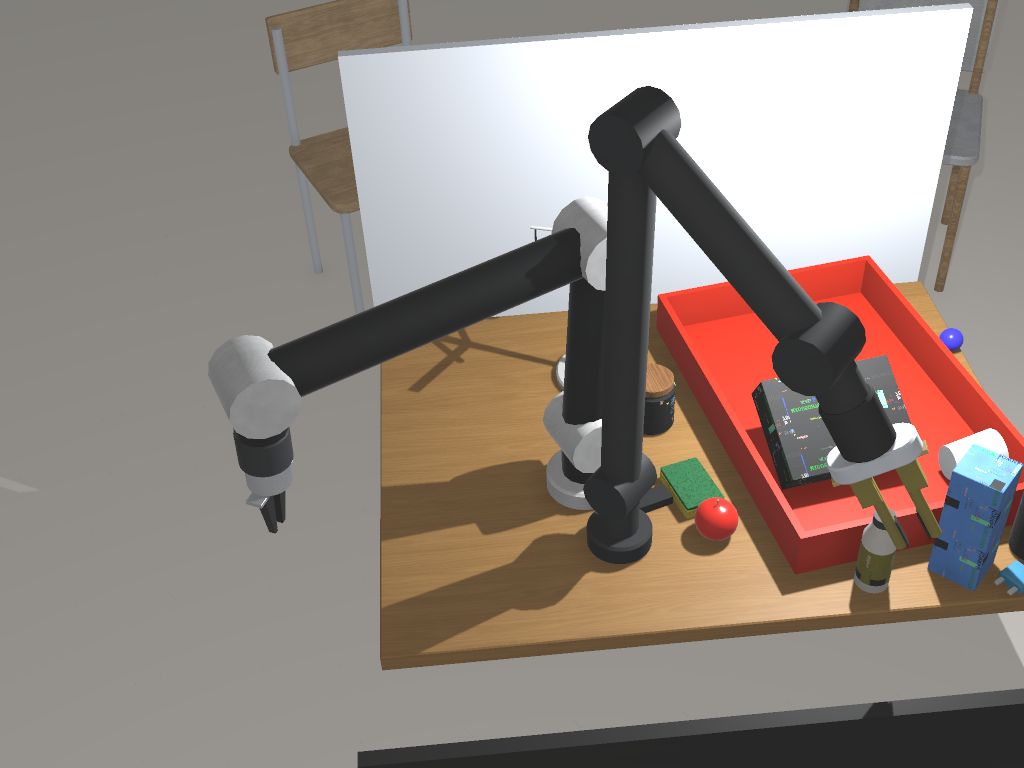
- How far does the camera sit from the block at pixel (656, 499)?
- 1.86 meters
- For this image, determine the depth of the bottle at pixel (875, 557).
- 1.68 meters
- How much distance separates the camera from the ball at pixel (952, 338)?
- 2.10 meters
